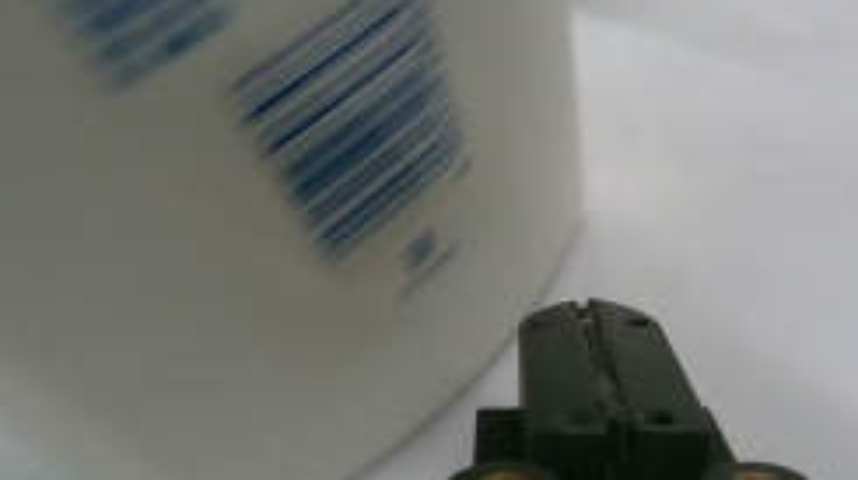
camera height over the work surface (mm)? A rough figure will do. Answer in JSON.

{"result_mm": 124}

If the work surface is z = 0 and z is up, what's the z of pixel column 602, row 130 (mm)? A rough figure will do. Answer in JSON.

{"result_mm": 0}

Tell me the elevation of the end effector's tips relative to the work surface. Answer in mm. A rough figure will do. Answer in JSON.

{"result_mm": 22}

